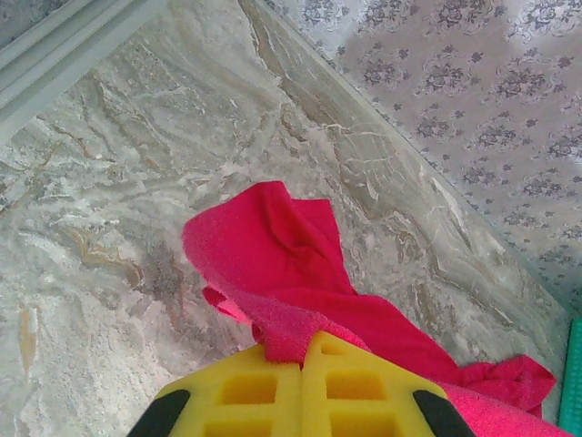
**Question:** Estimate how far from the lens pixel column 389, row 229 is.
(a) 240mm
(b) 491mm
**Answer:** b

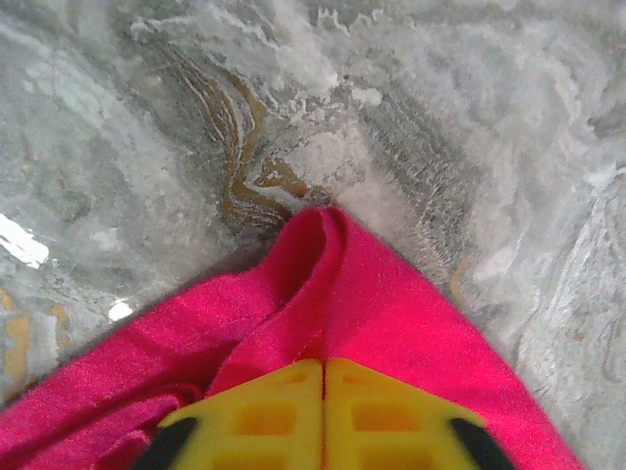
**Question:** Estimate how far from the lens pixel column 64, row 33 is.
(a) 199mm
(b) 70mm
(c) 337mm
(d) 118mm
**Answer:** b

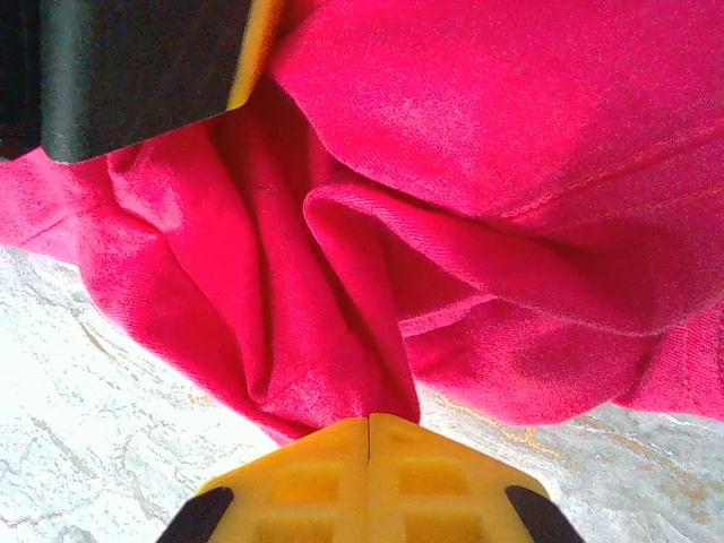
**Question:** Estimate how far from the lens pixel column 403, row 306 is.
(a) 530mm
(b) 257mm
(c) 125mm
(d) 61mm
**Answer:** c

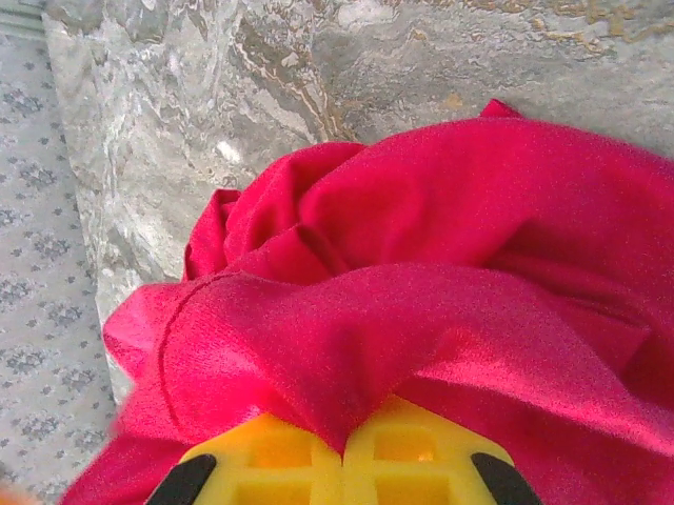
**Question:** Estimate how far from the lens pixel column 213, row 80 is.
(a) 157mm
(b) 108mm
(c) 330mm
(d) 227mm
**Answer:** c

